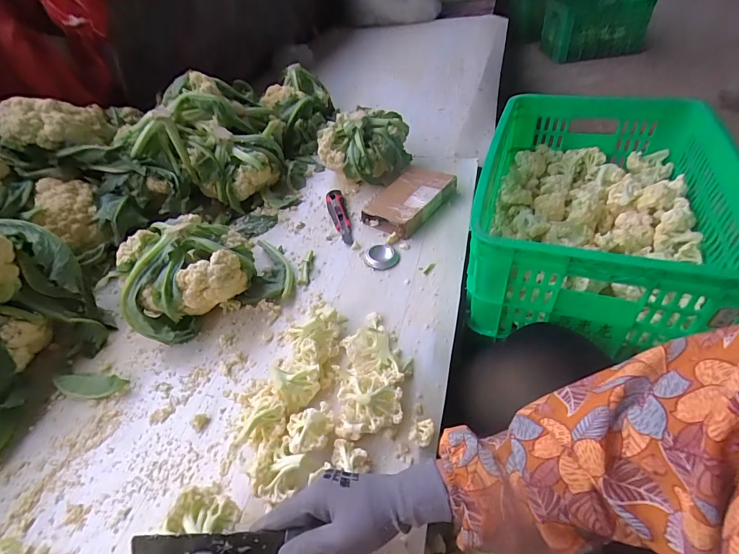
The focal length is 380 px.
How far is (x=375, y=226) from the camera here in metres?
0.797

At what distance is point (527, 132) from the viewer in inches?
38.67

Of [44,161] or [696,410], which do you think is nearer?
[696,410]

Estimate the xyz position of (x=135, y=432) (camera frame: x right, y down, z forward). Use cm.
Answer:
(-31.6, 20.9, 52.1)

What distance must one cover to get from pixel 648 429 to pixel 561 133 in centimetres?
84.9

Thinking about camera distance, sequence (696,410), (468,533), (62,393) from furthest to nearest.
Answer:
(62,393), (468,533), (696,410)

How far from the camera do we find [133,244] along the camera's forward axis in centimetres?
64.0

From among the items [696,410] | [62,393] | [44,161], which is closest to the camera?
[696,410]

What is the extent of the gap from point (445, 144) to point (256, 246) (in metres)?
0.802

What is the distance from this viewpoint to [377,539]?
33.4cm

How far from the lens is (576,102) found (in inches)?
37.24

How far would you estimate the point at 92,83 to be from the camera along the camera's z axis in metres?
1.022

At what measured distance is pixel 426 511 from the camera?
0.343 meters

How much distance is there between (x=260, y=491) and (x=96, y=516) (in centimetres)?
21.0

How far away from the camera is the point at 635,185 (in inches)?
29.37

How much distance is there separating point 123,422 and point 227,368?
0.489 ft

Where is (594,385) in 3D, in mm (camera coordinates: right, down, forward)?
(203, 98, 349)

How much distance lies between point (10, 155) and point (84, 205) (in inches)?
9.31

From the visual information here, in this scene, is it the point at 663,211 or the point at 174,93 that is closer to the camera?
the point at 663,211

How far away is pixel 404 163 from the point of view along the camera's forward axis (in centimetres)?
94.9

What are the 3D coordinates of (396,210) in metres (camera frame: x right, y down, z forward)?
(0.054, -0.134, 0.774)

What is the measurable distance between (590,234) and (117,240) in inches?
35.87

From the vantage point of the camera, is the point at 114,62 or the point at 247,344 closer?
the point at 247,344
